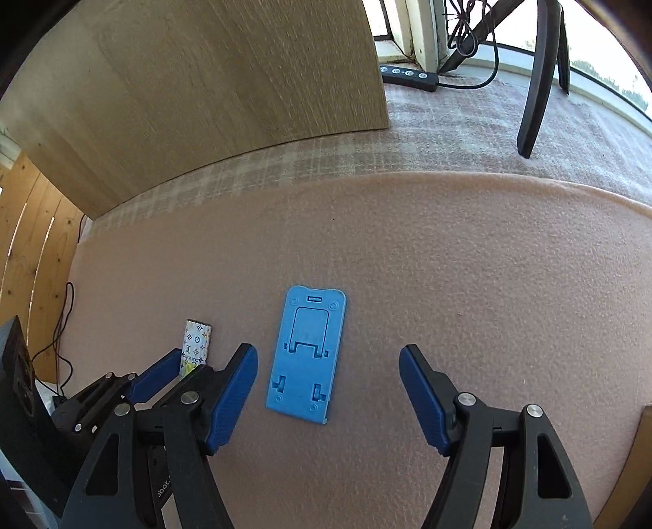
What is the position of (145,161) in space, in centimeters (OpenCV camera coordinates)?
(-21.3, -14.2, 21.2)

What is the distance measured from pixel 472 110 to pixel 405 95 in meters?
0.06

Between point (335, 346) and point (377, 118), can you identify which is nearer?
point (335, 346)

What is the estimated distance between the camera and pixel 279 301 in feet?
0.52

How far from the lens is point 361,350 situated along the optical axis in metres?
0.14

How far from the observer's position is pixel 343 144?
179 millimetres

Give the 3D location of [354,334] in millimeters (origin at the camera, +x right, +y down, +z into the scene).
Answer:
(15, 29, 138)

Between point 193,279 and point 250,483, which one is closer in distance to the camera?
point 250,483

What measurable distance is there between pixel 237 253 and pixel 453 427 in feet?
0.56

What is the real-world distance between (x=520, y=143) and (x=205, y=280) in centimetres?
27.2

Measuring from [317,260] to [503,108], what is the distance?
22.6cm

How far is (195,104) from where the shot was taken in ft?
0.51

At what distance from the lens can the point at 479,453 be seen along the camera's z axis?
0.151 ft

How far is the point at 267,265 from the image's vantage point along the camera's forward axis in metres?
0.17

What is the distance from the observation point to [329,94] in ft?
0.49

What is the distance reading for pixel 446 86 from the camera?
16.3 cm

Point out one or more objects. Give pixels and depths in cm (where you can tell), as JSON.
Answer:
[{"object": "black tripod", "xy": [542, 77]}, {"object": "flat blue plastic phone stand", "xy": [307, 354], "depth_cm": 13.7}, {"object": "power strip", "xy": [410, 77], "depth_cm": 17.1}]

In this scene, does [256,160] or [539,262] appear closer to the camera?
[539,262]
